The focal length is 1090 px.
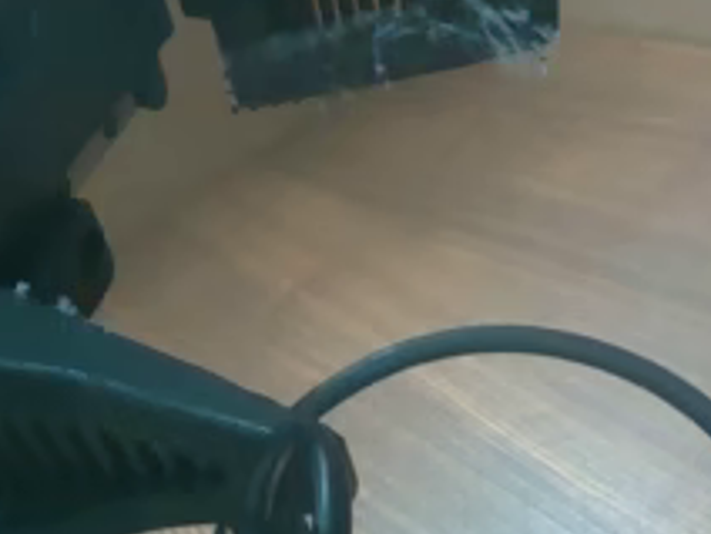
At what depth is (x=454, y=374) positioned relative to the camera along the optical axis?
2.203 ft

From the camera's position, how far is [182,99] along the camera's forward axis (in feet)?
3.301

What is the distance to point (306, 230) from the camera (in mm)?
895

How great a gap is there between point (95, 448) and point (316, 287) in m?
0.669

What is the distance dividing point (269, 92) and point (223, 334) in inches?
23.45

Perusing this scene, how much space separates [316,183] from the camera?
0.955 meters

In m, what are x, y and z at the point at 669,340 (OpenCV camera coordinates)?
(0.176, 0.043, 0.621)

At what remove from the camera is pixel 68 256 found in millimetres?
197

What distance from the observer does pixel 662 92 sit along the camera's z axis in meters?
0.849

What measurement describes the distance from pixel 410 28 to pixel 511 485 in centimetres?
41.2

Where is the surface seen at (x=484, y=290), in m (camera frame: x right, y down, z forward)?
(0.085, 0.017, 0.729)

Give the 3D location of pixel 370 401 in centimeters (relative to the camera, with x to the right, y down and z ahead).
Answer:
(0.9, 8.5, 67.9)

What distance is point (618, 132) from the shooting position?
827 mm

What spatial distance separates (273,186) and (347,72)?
77.1 centimetres

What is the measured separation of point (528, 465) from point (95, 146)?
41.5 cm

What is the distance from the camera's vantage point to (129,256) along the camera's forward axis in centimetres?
98.2

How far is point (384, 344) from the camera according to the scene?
0.722m
